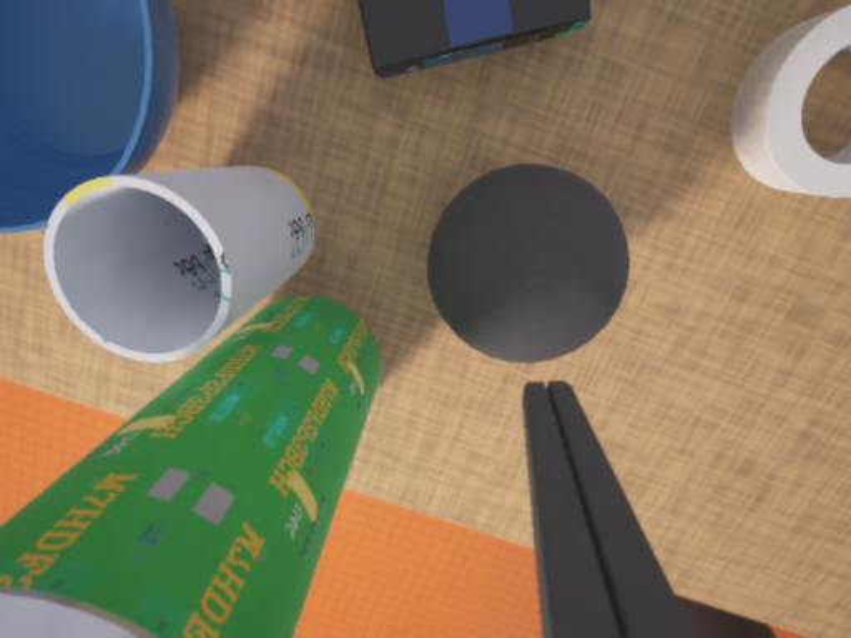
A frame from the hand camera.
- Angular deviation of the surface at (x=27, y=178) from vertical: 31 deg
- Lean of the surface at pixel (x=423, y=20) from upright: 90 deg
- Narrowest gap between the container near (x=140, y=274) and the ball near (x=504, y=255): 4.1 centimeters
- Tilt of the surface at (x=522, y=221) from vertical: 54 deg
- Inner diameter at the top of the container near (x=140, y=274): 3.8 centimeters
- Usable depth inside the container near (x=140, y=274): 6.4 centimeters
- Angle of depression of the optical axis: 70 deg
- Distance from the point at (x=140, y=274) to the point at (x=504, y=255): 9.9 centimeters
